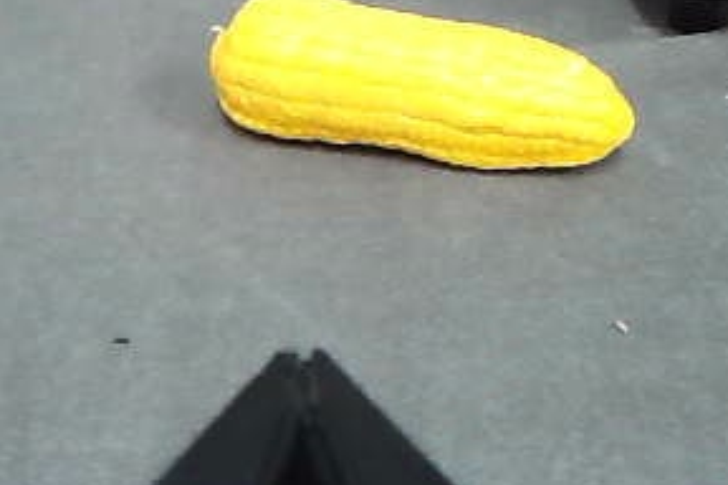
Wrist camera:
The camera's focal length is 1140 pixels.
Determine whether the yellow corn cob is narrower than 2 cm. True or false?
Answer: False.
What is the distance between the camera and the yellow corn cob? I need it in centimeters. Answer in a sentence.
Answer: It's about 35.8 cm away.
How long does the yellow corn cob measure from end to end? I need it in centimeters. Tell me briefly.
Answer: Maybe 13.4 cm.
